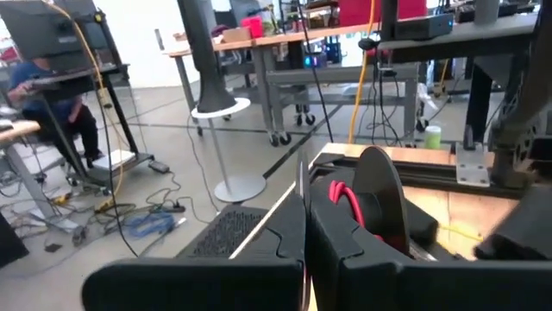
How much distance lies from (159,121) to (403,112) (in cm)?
321.7

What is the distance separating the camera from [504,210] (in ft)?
1.519

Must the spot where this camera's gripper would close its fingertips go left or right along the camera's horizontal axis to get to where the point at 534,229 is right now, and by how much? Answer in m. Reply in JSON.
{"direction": "right", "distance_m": 0.160}

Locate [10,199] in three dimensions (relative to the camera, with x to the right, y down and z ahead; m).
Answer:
(-2.050, 0.313, 2.119)

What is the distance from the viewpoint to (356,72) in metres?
2.000

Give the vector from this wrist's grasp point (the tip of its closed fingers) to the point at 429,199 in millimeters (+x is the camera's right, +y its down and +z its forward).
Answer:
(271, 59, 408)

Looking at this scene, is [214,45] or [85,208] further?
[214,45]

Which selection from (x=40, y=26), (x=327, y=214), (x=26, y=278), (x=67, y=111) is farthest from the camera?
(x=67, y=111)

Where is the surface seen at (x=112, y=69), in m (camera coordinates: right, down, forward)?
(-1.310, -0.700, 2.189)

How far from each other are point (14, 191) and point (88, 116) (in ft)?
2.570

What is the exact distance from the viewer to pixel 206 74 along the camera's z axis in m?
1.714

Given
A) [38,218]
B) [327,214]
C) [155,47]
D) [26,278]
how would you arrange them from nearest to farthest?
1. [327,214]
2. [26,278]
3. [38,218]
4. [155,47]

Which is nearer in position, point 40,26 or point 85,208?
point 40,26

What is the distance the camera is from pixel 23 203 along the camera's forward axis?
85.90 inches

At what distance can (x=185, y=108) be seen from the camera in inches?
173.52

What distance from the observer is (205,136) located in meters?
3.319

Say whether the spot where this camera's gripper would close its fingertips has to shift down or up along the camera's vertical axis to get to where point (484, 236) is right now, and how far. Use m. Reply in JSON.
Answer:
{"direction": "down", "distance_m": 0.100}

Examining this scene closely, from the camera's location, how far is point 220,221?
855 mm

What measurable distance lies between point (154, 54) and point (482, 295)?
6417 millimetres

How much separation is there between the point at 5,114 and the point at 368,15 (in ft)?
8.773

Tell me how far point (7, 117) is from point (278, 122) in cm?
208.2

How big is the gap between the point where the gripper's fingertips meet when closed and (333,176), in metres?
0.475

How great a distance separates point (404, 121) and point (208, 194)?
161.7 centimetres

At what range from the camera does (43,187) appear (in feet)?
8.555

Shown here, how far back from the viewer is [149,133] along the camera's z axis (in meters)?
3.696

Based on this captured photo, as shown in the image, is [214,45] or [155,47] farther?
[155,47]

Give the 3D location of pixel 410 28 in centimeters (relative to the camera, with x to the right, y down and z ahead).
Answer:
(37.3, -36.7, 78.3)
